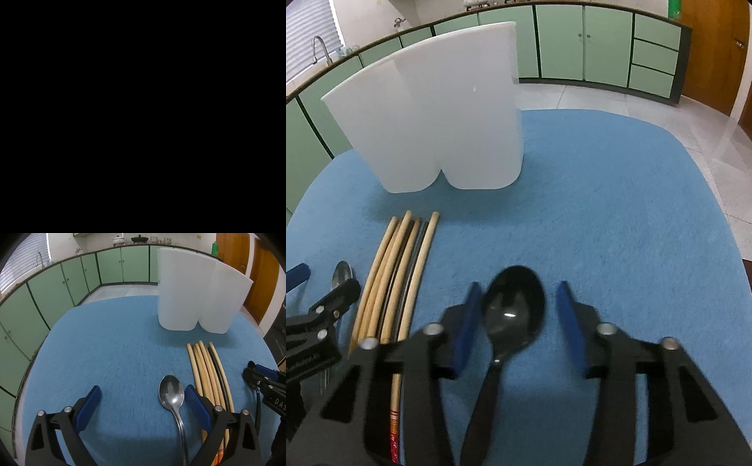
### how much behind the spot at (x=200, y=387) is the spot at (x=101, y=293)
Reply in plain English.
How much farther the spot at (x=101, y=293) is than the spot at (x=200, y=387) from the camera: 132.8 centimeters.

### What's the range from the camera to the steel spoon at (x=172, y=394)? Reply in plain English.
From where the picture was taken, the steel spoon at (x=172, y=394) is about 11.1 centimeters away.

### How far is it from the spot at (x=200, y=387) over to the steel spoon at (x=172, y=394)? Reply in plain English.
Between the spot at (x=200, y=387) and the steel spoon at (x=172, y=394), the distance is 4.0 centimeters.

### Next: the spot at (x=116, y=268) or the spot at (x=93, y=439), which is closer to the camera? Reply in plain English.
Of the two, the spot at (x=116, y=268) and the spot at (x=93, y=439), the one nearest the camera is the spot at (x=93, y=439).

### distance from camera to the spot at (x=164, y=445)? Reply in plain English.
In camera coordinates, the spot at (x=164, y=445) has a depth of 8.7 centimeters.

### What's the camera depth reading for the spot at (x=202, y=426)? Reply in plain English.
The distance from the camera to the spot at (x=202, y=426) is 6.7 centimeters.

